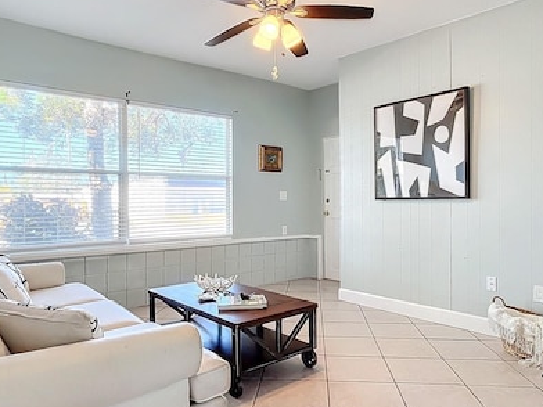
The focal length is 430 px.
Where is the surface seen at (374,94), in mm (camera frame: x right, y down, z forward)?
(981, -1015, 4179)

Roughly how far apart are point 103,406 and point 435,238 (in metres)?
3.10

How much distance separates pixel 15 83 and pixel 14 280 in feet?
6.95

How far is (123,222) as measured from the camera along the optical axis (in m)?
4.22

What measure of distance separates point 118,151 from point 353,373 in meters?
2.98

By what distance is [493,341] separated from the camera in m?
3.12

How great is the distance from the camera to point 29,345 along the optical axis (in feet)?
4.32

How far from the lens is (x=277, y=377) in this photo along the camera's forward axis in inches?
100

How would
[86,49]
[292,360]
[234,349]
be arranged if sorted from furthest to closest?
[86,49], [292,360], [234,349]

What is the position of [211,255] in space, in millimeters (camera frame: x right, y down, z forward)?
(-665, 588, 4751)

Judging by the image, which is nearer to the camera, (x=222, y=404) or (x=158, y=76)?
(x=222, y=404)

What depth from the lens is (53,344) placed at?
131cm

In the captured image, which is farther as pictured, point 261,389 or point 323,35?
point 323,35

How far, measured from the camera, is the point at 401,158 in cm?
391

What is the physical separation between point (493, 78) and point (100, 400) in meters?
3.40

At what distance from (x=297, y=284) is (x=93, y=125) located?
2910mm

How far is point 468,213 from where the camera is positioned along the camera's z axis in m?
3.46

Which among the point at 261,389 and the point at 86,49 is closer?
the point at 261,389

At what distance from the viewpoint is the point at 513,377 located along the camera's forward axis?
2.48 meters

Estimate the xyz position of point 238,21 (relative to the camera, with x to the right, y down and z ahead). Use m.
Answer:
(-0.26, -1.45, 3.61)

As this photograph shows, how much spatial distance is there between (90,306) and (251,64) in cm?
319

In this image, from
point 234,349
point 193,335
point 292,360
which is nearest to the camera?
point 193,335

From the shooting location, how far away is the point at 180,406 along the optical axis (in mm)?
1451
